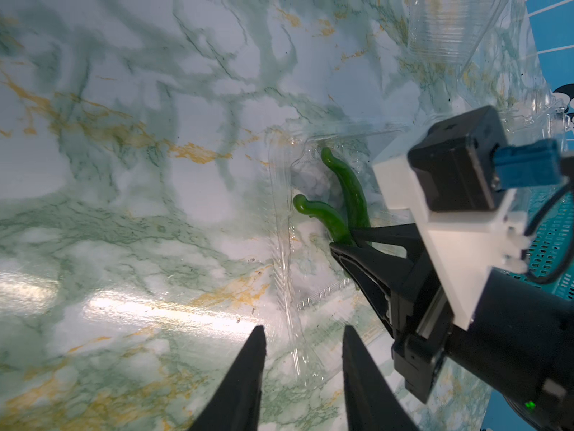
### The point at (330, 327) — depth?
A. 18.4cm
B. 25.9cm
B.

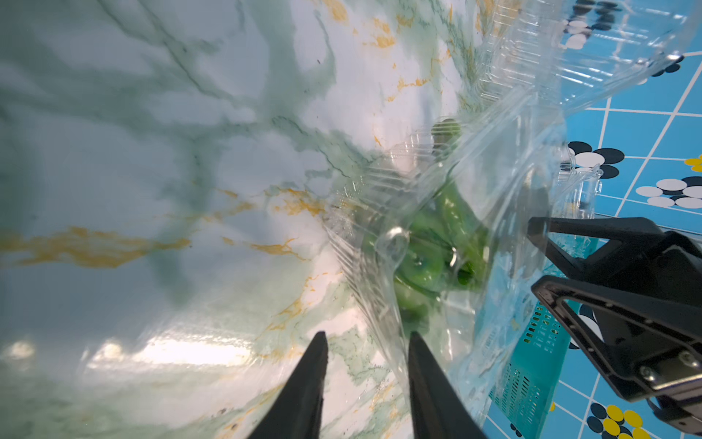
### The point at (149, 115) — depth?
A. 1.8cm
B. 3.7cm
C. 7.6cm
C.

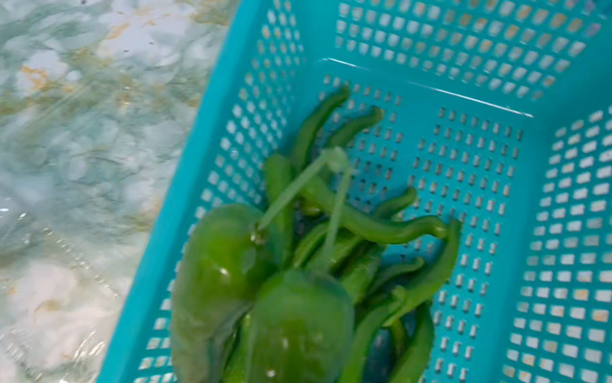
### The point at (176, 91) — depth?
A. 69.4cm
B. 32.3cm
B.

